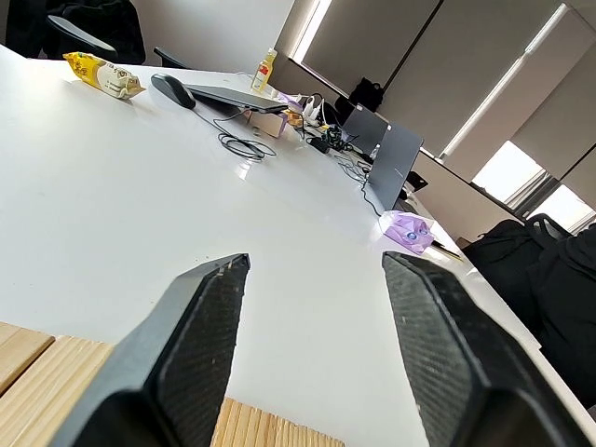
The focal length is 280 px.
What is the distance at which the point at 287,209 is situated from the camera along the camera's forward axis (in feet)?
1.65

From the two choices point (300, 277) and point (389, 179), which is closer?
point (300, 277)

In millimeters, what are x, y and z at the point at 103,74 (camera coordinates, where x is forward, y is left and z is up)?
(446, 323, 264)

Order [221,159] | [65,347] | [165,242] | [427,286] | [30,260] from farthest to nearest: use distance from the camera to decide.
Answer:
[221,159] > [165,242] > [30,260] > [65,347] > [427,286]

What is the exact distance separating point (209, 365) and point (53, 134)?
0.38 metres

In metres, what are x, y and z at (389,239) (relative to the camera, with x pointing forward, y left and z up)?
(0.702, -0.203, 0.006)

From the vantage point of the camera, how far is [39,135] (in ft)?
0.98

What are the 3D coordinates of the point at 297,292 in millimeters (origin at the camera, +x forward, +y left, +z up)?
(332, 13, -60)

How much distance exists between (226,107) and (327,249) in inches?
23.79

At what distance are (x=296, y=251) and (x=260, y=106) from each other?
0.48 m

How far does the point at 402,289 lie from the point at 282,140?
2.926 feet

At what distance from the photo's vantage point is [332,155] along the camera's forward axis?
1186 millimetres

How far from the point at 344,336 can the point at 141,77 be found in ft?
2.23

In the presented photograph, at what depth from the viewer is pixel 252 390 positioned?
21.1cm

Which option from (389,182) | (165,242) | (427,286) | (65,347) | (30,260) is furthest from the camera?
(389,182)

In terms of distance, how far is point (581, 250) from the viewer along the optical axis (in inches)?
30.48

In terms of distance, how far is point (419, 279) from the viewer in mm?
74

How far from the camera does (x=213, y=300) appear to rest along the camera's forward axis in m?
0.07

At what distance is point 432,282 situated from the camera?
7.1 centimetres

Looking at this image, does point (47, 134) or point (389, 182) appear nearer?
point (47, 134)

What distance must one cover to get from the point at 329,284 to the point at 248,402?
0.20 meters

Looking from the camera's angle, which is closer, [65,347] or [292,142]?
[65,347]

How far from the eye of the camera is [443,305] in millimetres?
64
